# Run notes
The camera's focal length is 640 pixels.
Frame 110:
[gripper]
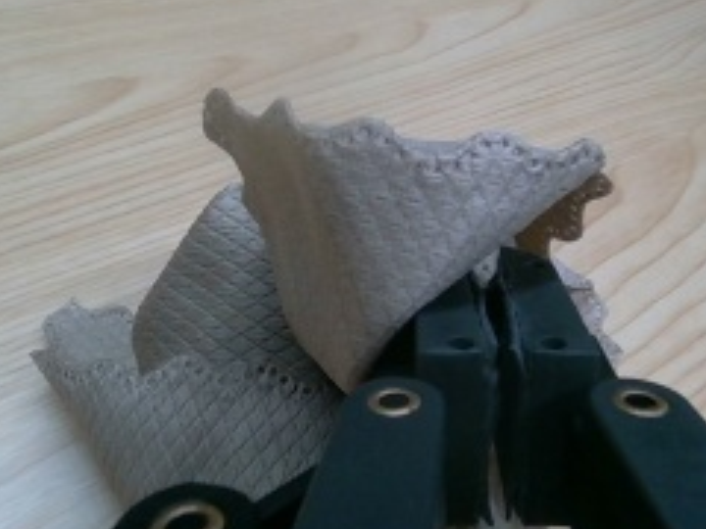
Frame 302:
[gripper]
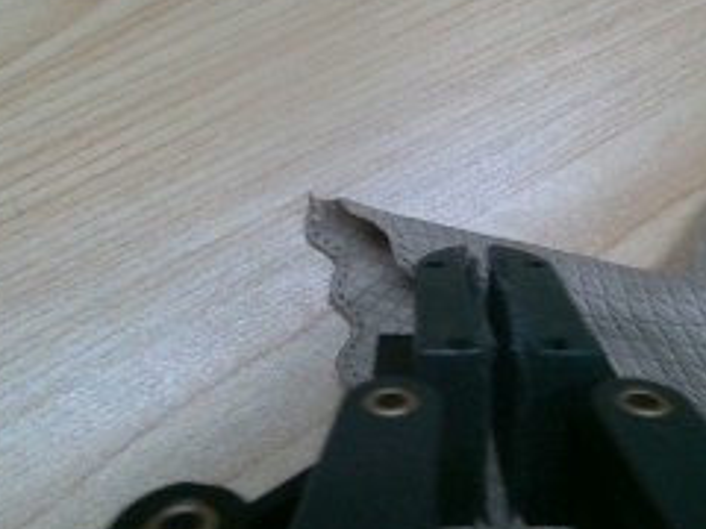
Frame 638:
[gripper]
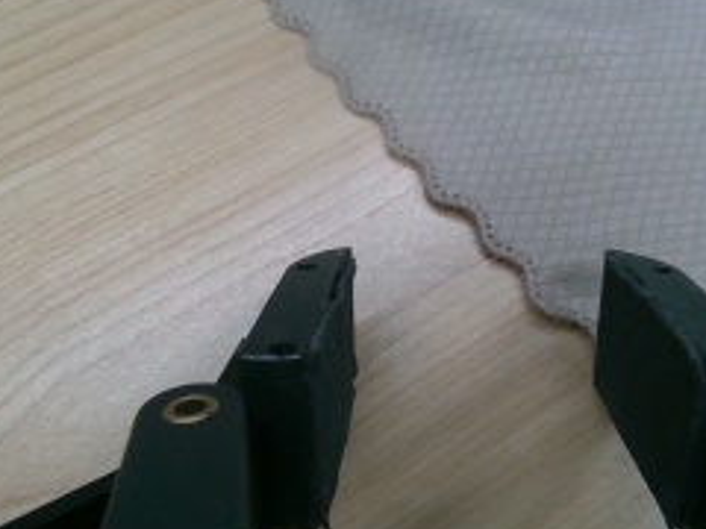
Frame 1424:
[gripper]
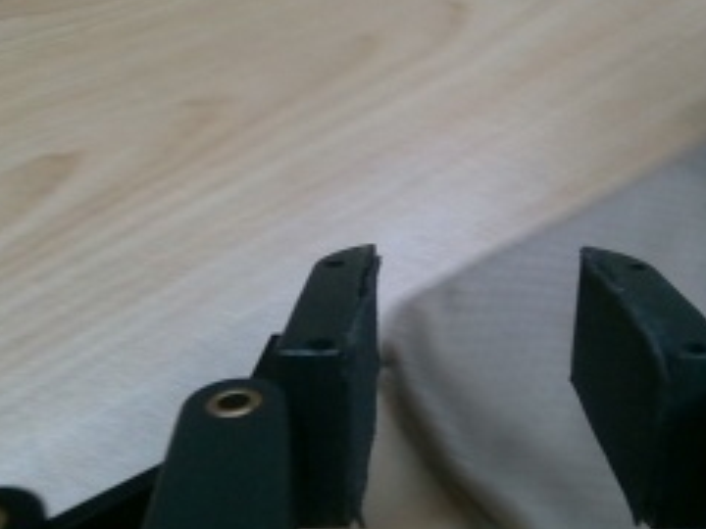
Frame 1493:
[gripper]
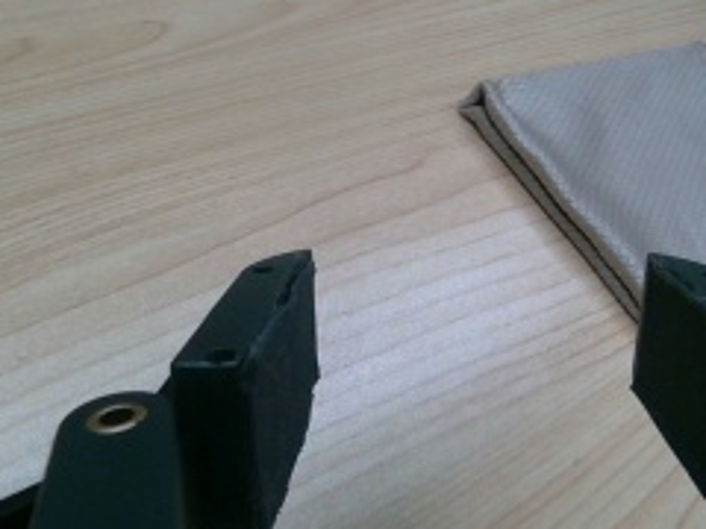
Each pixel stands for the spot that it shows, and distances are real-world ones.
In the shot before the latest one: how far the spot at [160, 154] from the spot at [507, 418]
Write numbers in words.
ninety-eight millimetres
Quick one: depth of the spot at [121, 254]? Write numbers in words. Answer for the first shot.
one hundred sixty-three millimetres
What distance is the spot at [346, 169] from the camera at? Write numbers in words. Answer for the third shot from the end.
one hundred twenty-six millimetres
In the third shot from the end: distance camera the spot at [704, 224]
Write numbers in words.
one hundred fourteen millimetres
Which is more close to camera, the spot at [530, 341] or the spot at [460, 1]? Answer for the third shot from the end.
the spot at [530, 341]
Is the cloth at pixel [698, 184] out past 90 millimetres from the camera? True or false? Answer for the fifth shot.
true
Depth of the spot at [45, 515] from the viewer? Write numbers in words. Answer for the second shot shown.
one hundred two millimetres
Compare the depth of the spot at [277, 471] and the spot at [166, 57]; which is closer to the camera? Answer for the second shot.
the spot at [277, 471]
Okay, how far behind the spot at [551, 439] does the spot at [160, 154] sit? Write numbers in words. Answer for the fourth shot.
twenty-nine millimetres
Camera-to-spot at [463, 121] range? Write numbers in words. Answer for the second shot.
one hundred thirty-two millimetres
